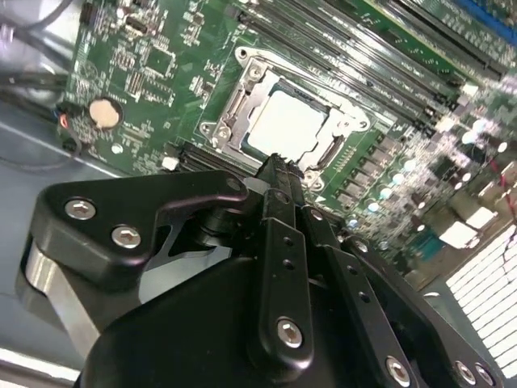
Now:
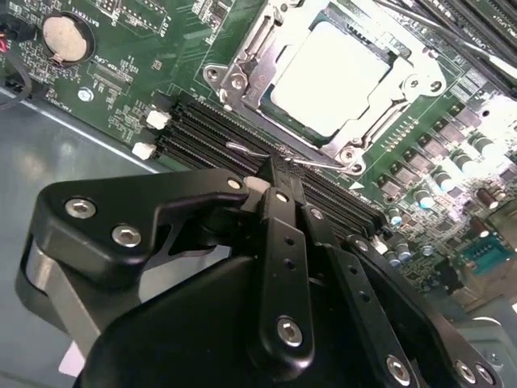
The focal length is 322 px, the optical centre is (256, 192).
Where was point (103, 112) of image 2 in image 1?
[130, 160]
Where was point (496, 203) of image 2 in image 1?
[423, 203]
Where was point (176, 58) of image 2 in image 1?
[180, 119]
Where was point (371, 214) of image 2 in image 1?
[335, 220]
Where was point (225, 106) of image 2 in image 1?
[217, 149]
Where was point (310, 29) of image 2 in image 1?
[269, 95]
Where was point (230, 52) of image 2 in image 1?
[217, 113]
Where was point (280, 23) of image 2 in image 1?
[249, 93]
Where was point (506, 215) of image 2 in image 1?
[437, 212]
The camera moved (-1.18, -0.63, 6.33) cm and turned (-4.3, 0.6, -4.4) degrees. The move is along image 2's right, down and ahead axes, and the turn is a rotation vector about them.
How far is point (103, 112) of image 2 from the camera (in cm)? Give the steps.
Same point in image 1: (130, 160)
Lens distortion: small
With the camera's turn undone = (130, 160) rotated by (4.3, -0.6, 4.4) degrees = (128, 125)
Shift in x = 128 - 103 = 25 px
Pixels from centre = 128 - 256 = -128 px
Depth = (focal length · move right - pixels from centre · move ahead) / shift = (322 · (-1.18) - (-128) · 6.33) / 25 = (-379.96 - (-810.24)) / 25 = 430.28 / 25 = 17.2 cm
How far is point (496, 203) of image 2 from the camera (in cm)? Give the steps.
Same point in image 1: (423, 203)
Lens distortion: small
With the camera's turn undone = (423, 203) rotated by (4.3, -0.6, 4.4) degrees = (418, 191)
Shift in x = 418 - 496 = -78 px
Pixels from centre = 418 - 256 = 162 px
Depth = (focal length · move right - pixels from centre · move ahead) / shift = (322 · (-1.18) - 162 · 6.33) / (-78) = (-379.96 - 1025.46) / (-78) = -1405.42 / (-78) = 18.0 cm
